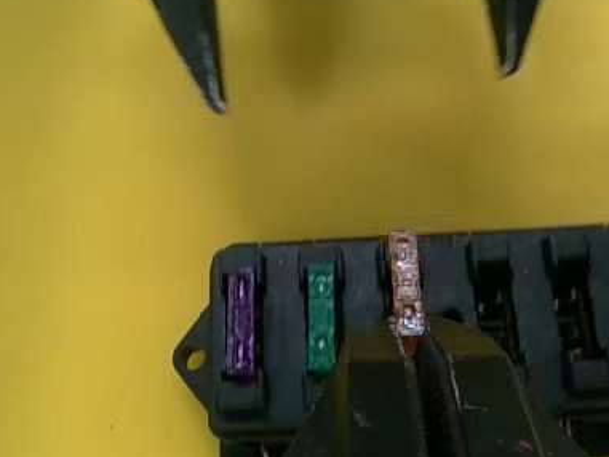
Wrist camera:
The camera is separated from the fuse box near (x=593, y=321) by 4.4 in.
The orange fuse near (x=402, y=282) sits 4.2 in from the camera.
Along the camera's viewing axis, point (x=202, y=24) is 5.1 in out.
